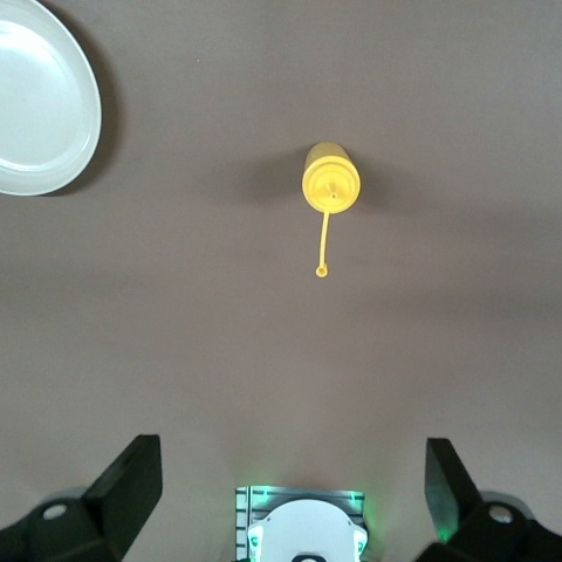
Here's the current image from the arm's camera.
> With depth held fixed, what translation aligns the gripper with the yellow bottle?
right 1.5 centimeters, up 11.7 centimeters
> If the end effector travels 10 centimeters straight along where it's pointed, does it stop short of the yellow bottle?
yep
